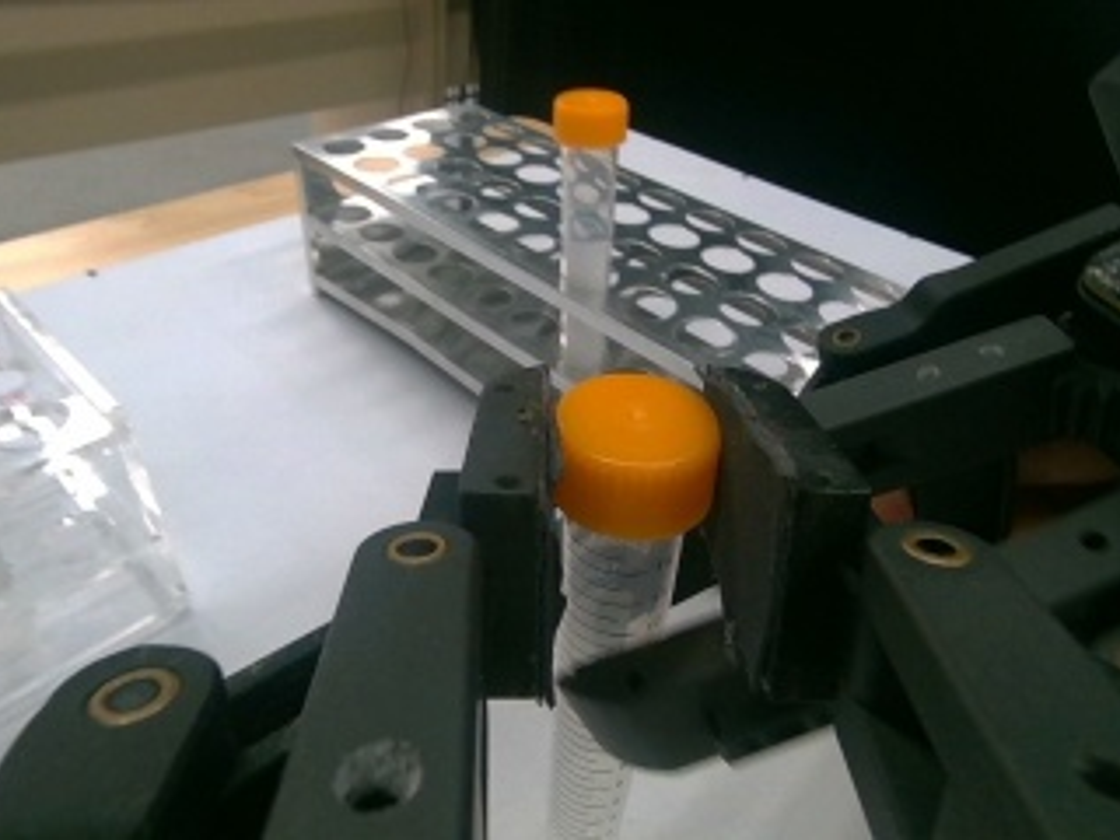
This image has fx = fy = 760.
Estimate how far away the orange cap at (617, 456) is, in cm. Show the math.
Physical size ≈ 1.9 cm
Opposite edges: (561, 456), (715, 456)
Size in the image = 715 - 561 = 154 px
Distance = focal length · physical size / size in the image = 760 · 1.9 / 154 = 9.4 cm
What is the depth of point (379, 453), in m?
0.283
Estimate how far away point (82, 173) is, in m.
1.372
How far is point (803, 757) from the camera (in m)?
0.202
